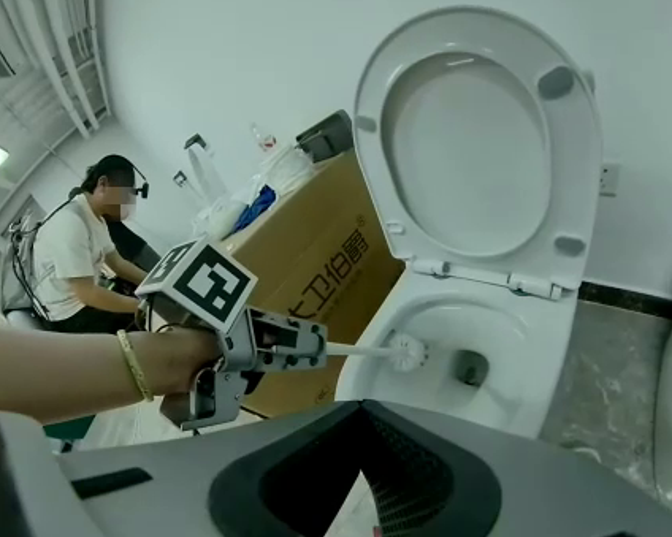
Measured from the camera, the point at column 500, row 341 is forty-one centimetres away.
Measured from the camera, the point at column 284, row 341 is twenty-five centimetres away.
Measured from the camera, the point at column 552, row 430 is forty centimetres away.
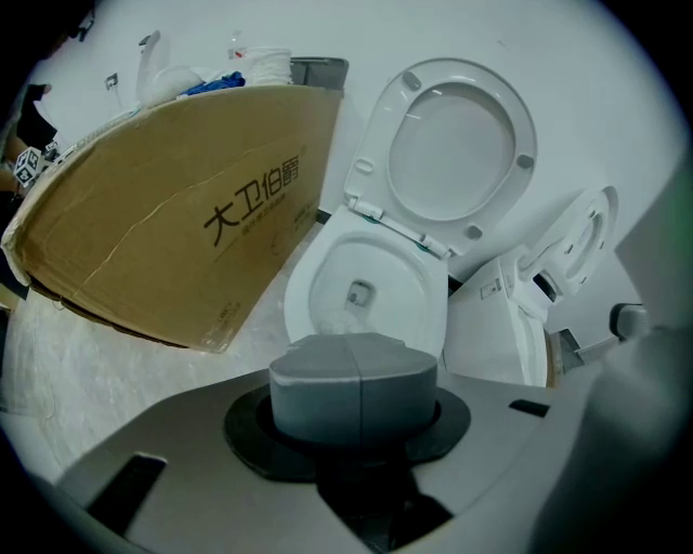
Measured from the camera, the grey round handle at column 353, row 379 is seven centimetres away.
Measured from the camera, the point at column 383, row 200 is thirty-seven centimetres away.
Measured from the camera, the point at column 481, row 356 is fifty-one centimetres away.
